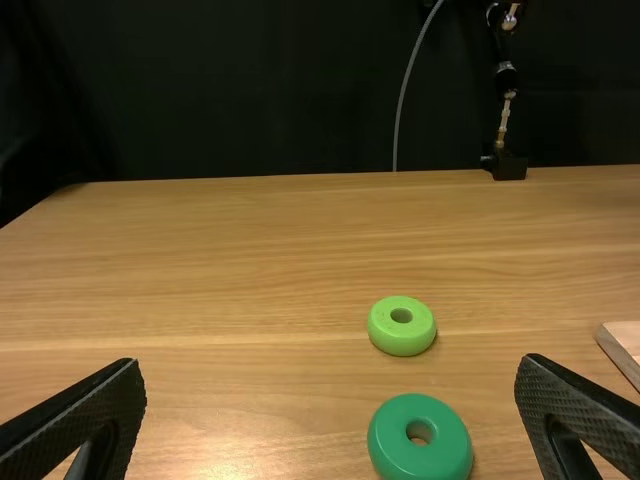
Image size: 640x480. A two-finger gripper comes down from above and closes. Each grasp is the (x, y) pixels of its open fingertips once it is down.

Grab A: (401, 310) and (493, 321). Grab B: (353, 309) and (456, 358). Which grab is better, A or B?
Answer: B

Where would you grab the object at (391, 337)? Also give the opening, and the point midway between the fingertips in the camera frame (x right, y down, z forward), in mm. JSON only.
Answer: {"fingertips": [[355, 325], [449, 337]], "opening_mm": 72, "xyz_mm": [60, 73, 305]}

